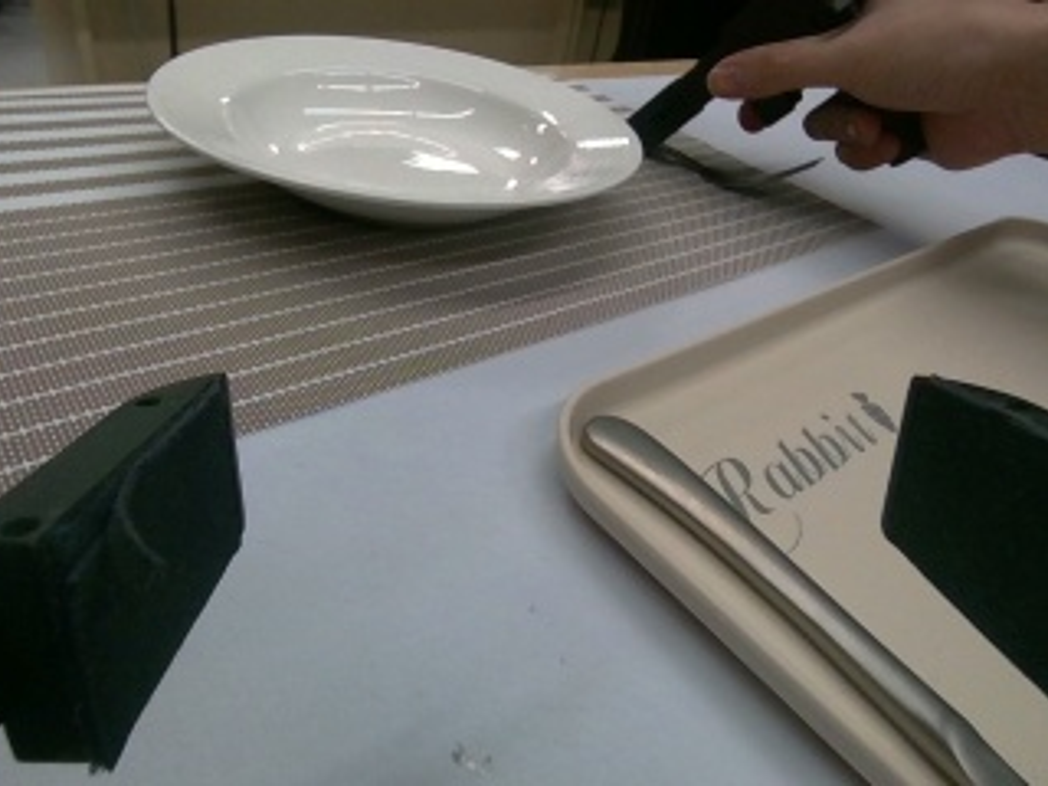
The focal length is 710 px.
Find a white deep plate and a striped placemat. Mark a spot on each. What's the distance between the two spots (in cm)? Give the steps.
White deep plate: at (407, 132), depth ≈ 36.3 cm
Striped placemat: at (47, 270), depth ≈ 23.4 cm
Offset in the image plane ≈ 14.0 cm
Depth offset = 36.3 - 23.4 = 12.9 cm
Distance = √(offset in the image plane² + depth offset²) = √(14.0² + 12.9²) = 19.0 cm
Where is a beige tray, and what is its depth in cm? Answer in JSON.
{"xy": [1020, 309], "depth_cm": 32.2}
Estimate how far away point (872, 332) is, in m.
0.283
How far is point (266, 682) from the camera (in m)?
0.138
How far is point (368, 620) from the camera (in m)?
0.152
